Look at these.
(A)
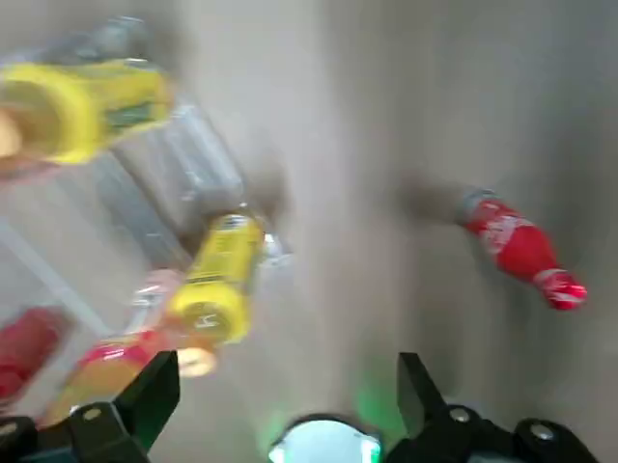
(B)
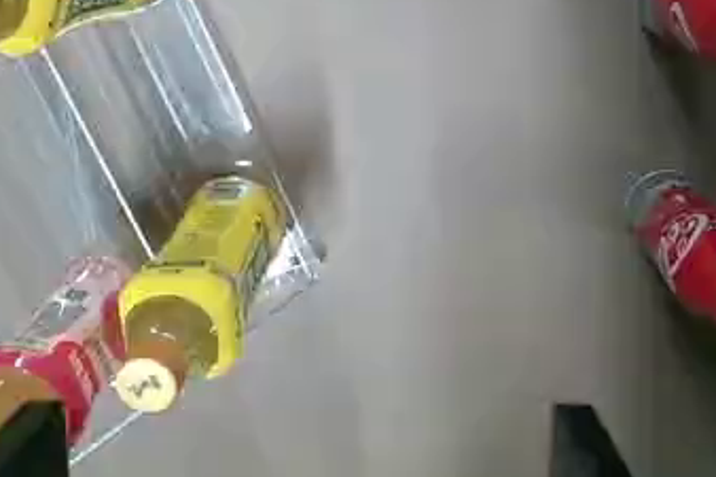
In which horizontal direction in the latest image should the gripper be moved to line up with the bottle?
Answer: left
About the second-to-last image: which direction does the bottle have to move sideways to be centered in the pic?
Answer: left
